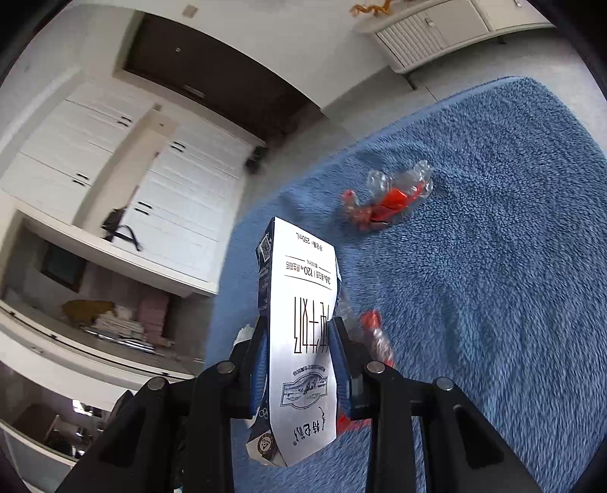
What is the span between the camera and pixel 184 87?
163.7 cm

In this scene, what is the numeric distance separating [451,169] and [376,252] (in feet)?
0.35

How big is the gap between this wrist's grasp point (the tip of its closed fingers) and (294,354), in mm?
24

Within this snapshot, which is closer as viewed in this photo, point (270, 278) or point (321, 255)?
point (270, 278)

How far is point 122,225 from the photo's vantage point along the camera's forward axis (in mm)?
1320

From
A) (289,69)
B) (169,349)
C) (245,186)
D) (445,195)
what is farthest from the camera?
(169,349)

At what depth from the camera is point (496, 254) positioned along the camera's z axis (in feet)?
0.39

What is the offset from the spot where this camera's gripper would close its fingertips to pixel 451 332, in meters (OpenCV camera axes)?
(0.102, 0.010, 0.002)

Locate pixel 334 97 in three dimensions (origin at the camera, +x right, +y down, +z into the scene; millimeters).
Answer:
(229, -1120, 1264)

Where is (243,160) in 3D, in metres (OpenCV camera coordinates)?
(-0.600, -1.087, 2.243)

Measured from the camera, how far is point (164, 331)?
2915 millimetres

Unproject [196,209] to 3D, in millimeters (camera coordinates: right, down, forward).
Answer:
(-874, -462, 1790)

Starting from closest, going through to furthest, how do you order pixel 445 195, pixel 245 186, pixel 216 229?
1. pixel 445 195
2. pixel 216 229
3. pixel 245 186

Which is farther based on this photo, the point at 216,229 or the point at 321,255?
the point at 216,229

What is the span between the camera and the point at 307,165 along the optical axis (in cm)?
138.1

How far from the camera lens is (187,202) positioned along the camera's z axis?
1.74 meters

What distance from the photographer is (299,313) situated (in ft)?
0.38

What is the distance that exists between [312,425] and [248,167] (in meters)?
2.46

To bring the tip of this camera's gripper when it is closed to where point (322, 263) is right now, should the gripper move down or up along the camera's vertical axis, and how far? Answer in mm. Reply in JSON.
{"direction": "up", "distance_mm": 37}

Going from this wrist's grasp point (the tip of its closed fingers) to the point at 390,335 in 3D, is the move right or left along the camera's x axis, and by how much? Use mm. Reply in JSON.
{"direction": "right", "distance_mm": 69}

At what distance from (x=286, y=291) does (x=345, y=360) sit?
0.148 feet

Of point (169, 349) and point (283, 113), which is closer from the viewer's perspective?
point (283, 113)

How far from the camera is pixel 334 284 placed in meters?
0.14

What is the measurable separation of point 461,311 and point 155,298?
3.40 meters

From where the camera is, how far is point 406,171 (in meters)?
0.19

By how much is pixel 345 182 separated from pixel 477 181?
16.1 centimetres

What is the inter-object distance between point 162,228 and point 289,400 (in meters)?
1.82
